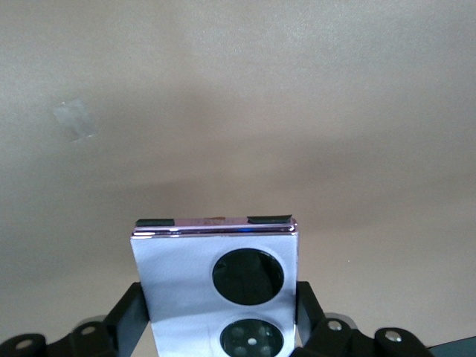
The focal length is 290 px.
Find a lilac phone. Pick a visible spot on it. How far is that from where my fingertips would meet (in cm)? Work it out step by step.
Where the fingertips would meet: pixel (222, 290), depth ≈ 16.4 cm
Lilac phone: pixel (216, 274), depth ≈ 12.7 cm
Forward = object depth - fingertip depth = 12.7 - 16.4 = -3.7 cm
Right of the fingertips ≈ 0.0 cm
Down from the fingertips ≈ -2.1 cm
Distance = √(forward² + right² + down²) = √((-3.7)² + 0.0² + (-2.1)²) = 4.3 cm
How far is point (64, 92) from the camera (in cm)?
21.3
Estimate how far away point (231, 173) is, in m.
0.25
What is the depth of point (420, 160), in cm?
25.7
